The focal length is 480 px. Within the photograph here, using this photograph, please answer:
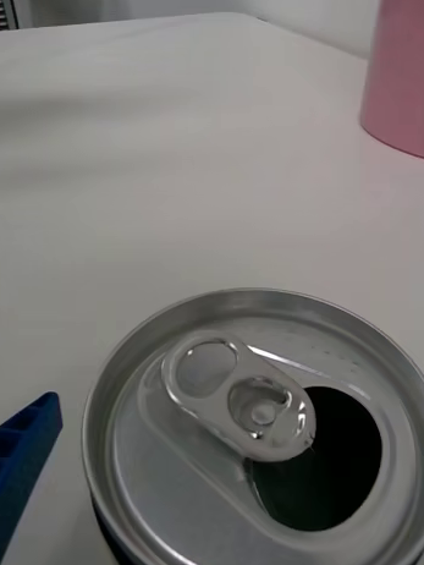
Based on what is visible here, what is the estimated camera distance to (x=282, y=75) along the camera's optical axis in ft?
1.757

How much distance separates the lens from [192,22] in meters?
0.749

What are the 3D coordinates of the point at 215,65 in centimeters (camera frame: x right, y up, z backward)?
(0.4, 25.9, -56.2)

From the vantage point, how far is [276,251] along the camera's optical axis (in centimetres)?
27.4

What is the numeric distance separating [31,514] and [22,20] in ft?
10.445

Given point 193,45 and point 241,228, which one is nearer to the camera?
point 241,228

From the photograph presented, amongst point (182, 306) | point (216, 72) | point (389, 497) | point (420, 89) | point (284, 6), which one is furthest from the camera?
point (284, 6)

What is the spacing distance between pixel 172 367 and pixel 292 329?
2.2 cm

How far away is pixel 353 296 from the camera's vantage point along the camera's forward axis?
0.245 metres

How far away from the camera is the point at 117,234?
28.6 cm

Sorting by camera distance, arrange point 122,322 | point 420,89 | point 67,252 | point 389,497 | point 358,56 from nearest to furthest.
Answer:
point 389,497 < point 122,322 < point 67,252 < point 420,89 < point 358,56

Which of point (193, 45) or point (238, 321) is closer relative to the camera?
point (238, 321)

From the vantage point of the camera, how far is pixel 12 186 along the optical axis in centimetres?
33.0

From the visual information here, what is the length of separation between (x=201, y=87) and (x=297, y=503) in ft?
1.620

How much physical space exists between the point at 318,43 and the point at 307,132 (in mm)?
330

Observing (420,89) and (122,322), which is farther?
(420,89)

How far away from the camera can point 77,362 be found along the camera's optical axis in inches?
8.28

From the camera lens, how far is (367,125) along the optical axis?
1.333 ft

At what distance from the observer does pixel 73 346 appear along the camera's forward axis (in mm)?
218

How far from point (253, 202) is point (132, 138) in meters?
0.137

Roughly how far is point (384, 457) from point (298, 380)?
0.053 feet

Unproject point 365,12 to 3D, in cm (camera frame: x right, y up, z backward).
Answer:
(19.1, 33.5, -57.3)

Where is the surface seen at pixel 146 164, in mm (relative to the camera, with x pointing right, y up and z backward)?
(-49, 88, -358)
